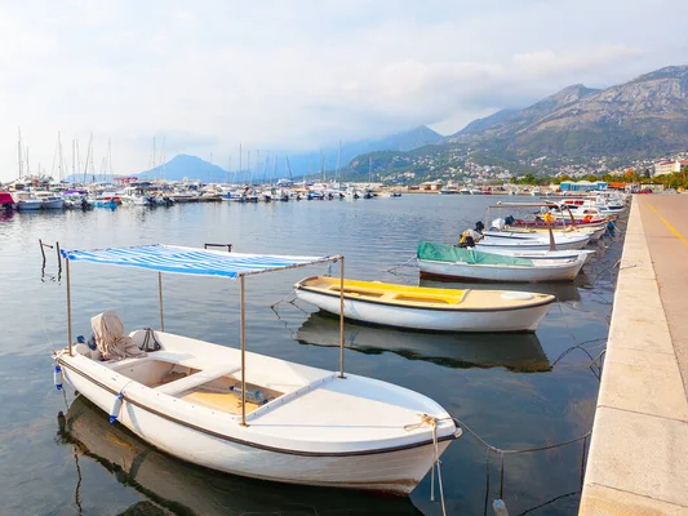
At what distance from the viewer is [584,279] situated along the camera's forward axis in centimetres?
2478

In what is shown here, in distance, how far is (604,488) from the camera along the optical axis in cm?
460

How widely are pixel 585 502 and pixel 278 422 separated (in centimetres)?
386

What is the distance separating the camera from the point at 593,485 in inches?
183

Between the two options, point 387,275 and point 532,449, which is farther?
point 387,275

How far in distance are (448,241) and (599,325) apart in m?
27.8

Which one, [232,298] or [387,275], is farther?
[387,275]

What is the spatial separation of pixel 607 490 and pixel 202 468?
18.6 ft

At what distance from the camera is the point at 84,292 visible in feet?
68.1

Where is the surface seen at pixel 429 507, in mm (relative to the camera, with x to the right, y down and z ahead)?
(1204, 3540, 6973)

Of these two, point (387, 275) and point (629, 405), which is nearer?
point (629, 405)

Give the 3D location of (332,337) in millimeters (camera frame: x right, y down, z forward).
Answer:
(-373, 2505, 15425)

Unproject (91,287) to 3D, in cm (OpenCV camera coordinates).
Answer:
(-1136, 131, 2167)

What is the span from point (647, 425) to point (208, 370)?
6.67 meters

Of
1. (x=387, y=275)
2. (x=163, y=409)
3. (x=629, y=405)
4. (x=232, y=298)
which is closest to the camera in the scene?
(x=629, y=405)

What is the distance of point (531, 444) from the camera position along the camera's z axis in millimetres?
8594

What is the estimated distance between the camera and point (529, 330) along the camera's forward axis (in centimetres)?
1515

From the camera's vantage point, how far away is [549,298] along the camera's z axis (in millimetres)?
14605

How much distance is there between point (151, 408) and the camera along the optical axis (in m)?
7.58

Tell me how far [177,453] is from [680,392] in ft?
23.9

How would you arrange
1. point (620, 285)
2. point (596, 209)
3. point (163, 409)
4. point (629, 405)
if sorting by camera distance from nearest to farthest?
point (629, 405) < point (163, 409) < point (620, 285) < point (596, 209)

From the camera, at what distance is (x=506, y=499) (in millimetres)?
7071

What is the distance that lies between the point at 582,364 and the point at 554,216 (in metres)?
43.3
